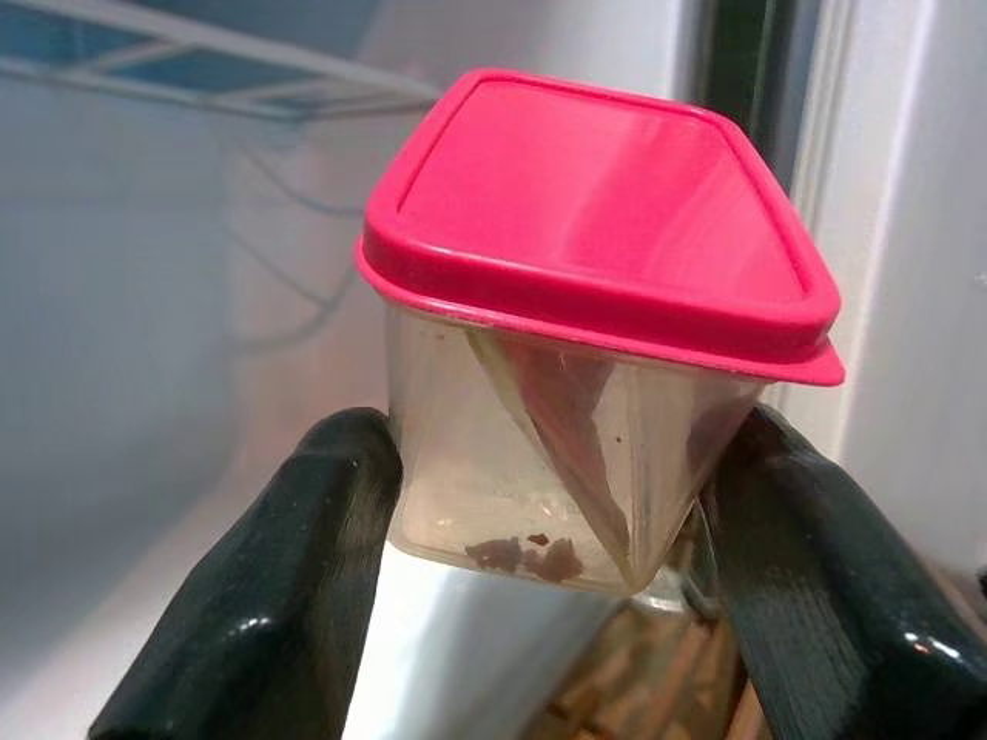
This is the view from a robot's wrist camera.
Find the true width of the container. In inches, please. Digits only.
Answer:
2
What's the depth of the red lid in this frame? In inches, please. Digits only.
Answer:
3
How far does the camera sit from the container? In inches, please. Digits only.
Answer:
3
